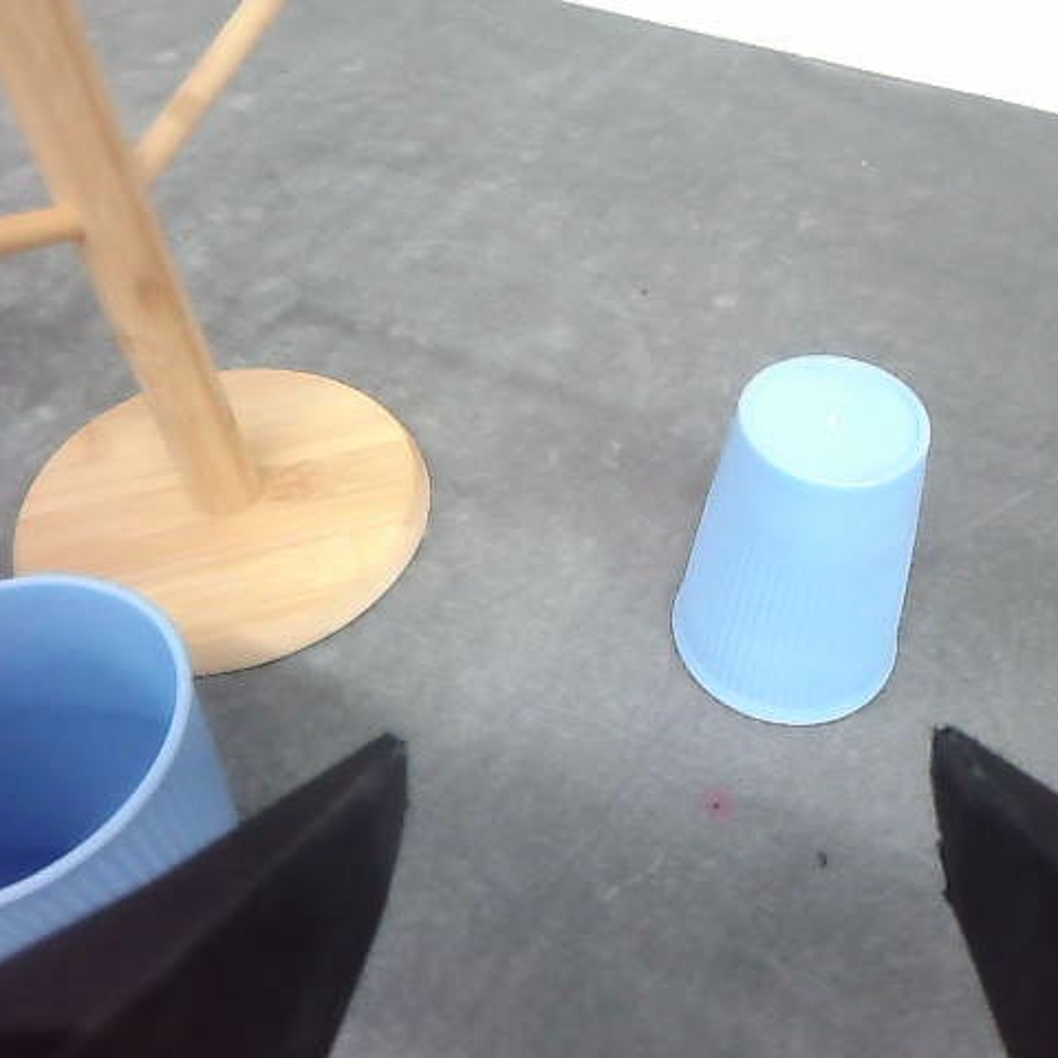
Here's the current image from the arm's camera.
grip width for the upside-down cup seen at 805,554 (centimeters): 6.8
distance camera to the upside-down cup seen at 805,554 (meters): 0.294
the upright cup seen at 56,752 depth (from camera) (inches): 10.7
